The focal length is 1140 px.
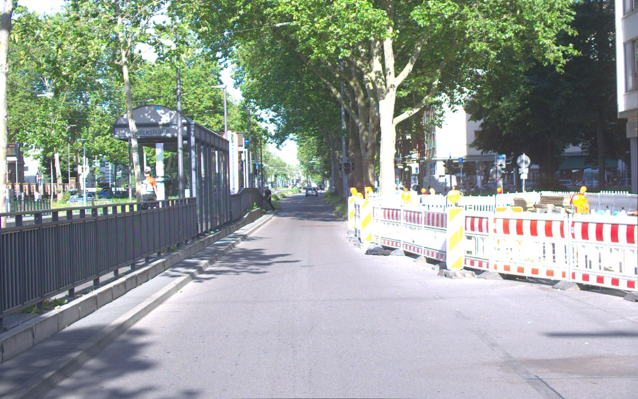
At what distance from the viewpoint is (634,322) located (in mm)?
12614

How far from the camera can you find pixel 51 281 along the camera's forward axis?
10.9m

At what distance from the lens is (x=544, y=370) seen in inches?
371

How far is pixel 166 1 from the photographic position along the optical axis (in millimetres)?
20725

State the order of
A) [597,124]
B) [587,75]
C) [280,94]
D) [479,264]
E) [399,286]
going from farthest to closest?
[280,94] > [597,124] > [587,75] > [479,264] > [399,286]

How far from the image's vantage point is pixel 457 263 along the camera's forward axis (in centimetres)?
1858

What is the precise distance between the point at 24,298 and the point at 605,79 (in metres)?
53.7

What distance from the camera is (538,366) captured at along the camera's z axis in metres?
9.68

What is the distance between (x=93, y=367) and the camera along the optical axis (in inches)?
373

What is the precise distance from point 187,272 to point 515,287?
17.2ft

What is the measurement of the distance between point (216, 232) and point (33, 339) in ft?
57.7

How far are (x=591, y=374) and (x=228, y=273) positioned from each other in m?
11.0

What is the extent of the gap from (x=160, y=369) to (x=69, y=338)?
1.45 meters

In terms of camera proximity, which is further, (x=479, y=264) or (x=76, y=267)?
(x=479, y=264)

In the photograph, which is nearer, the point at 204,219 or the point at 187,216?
the point at 187,216

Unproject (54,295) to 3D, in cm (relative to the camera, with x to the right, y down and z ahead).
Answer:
(-254, 96, 1103)

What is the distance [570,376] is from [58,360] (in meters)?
4.13

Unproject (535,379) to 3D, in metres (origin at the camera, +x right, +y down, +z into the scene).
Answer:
(1.72, 1.44, 8.95)

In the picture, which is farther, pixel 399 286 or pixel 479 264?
pixel 479 264

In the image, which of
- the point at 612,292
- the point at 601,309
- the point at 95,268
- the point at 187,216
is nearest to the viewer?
the point at 95,268

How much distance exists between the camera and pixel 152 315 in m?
12.9

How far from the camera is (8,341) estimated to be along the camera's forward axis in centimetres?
901

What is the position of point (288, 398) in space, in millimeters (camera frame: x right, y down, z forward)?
(-204, 1453, 8220)
